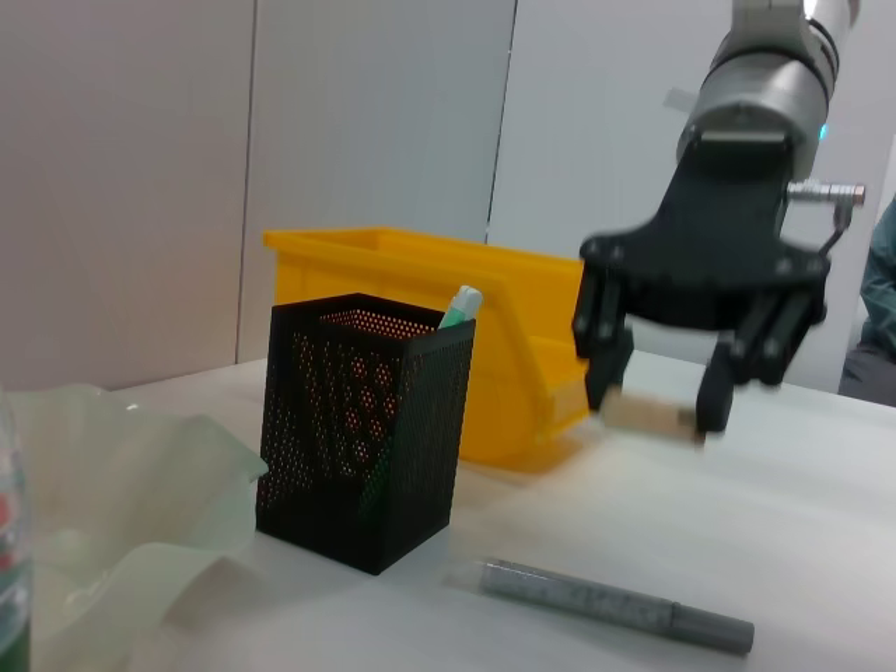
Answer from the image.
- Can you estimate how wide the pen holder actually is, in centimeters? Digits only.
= 9.6
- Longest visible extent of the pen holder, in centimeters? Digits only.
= 13.5
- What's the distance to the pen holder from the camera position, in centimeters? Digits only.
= 37.1
